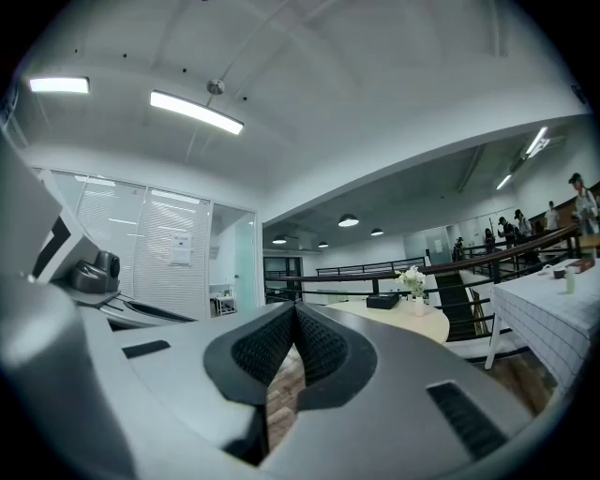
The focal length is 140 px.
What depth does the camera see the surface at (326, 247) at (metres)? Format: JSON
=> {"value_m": 6.73}
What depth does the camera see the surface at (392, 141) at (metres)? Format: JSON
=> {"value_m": 1.20}
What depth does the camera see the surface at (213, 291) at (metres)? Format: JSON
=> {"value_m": 3.03}
